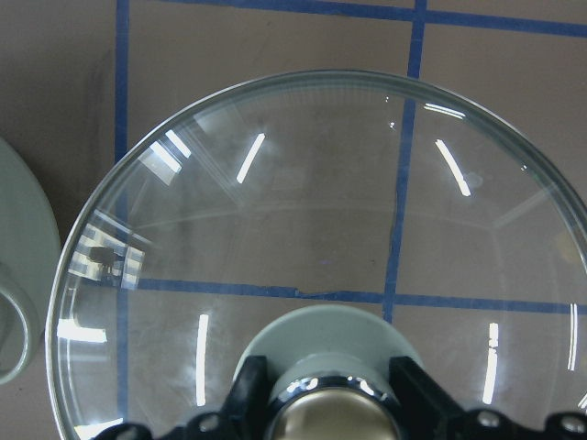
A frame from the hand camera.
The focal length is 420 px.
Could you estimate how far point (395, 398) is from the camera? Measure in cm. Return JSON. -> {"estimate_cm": 12.4}
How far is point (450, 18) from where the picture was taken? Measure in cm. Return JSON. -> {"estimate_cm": 33.9}
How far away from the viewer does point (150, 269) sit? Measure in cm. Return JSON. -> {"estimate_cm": 33.2}
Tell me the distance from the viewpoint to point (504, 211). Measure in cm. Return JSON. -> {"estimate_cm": 34.3}
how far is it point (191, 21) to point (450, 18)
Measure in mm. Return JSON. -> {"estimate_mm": 207}
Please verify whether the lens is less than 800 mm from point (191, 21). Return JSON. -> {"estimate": true}
